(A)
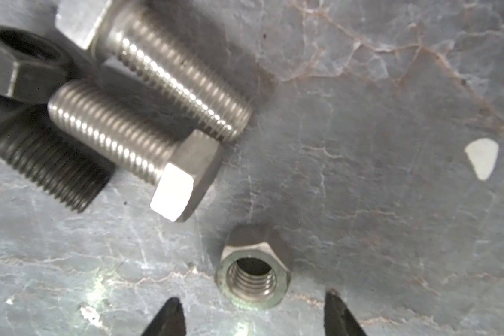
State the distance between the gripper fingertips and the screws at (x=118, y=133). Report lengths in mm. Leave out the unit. 71
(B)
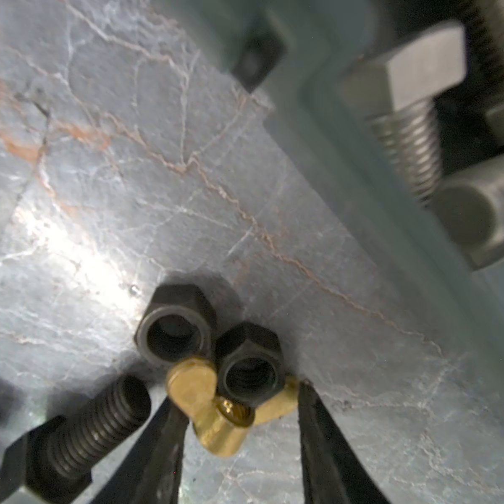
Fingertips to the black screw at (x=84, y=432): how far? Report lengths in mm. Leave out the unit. 50
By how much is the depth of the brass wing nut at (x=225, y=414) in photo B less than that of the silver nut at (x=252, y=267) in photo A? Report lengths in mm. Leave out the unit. 20
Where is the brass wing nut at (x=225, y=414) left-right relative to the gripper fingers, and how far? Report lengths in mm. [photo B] left by 8
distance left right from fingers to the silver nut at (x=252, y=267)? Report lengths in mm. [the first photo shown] left by 3
